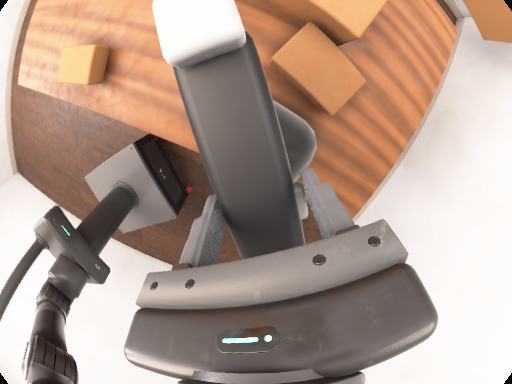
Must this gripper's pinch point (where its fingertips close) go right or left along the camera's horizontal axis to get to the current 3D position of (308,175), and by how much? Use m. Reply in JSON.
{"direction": "right", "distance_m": 0.033}

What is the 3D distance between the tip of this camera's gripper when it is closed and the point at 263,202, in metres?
0.02

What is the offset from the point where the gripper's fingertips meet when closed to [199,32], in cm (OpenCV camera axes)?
(-3.4, -8.5, -8.2)

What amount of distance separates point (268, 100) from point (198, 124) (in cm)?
4.7

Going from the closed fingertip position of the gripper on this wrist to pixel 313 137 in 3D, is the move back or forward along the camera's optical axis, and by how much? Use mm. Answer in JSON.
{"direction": "forward", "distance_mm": 105}

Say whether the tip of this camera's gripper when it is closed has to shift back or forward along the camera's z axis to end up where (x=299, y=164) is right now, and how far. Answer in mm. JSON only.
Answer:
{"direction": "forward", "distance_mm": 111}

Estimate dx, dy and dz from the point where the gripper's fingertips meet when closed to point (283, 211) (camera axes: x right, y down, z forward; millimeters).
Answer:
(16, 15, -19)

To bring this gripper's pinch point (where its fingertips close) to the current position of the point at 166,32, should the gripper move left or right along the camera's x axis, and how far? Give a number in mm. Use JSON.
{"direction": "left", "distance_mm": 55}

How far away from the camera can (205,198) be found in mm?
1256

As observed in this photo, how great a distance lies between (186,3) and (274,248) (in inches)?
7.25

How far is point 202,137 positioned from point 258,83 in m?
0.05

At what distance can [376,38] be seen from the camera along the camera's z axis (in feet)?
0.71

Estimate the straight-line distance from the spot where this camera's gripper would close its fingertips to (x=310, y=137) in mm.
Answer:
147

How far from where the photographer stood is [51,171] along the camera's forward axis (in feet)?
3.56

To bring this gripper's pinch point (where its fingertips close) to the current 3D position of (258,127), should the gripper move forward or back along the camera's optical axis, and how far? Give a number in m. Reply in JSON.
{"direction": "back", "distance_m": 0.042}

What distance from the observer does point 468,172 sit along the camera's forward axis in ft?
1.68

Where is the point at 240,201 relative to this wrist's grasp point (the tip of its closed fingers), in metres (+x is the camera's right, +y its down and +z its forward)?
(-0.015, 0.007, -0.021)

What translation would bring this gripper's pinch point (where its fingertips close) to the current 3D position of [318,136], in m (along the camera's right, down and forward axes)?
(0.112, -0.102, 0.173)

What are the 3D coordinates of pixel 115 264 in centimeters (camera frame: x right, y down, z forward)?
(-130.8, 67.5, 132.7)

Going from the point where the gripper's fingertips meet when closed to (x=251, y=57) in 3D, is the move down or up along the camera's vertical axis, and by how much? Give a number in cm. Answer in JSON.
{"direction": "up", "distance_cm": 8.3}
